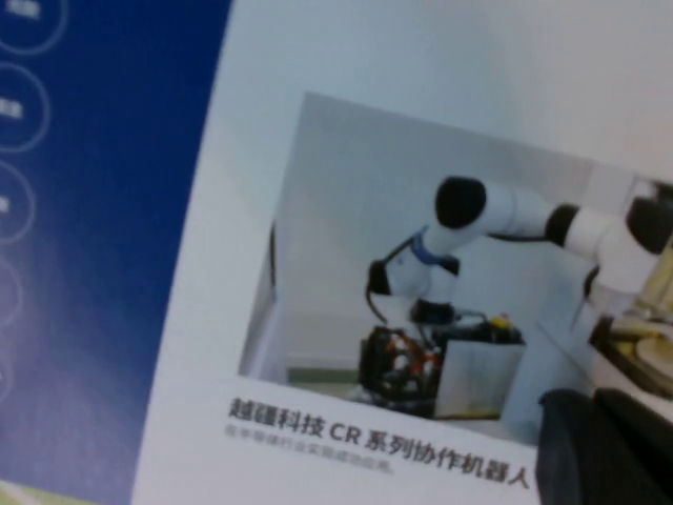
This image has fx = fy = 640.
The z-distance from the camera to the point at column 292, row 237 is 13.6cm.
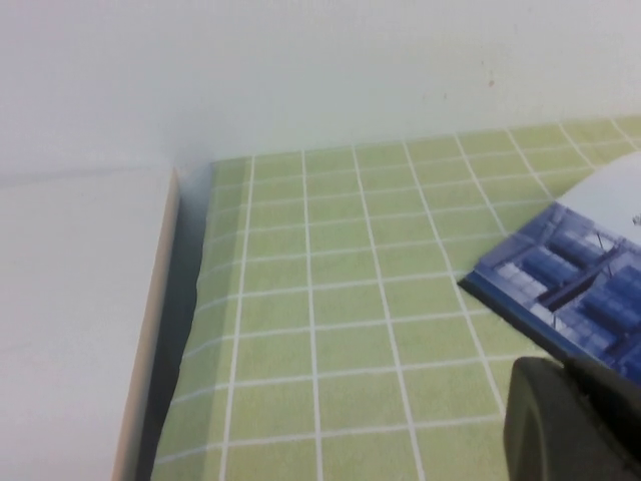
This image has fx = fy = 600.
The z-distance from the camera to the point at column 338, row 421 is 34.7cm.
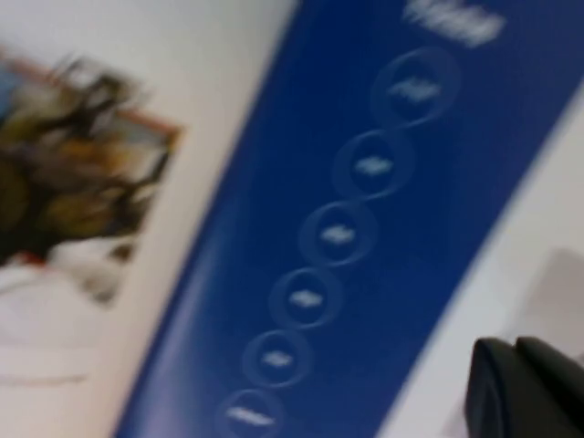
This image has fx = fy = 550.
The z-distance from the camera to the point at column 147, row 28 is 15.5cm.
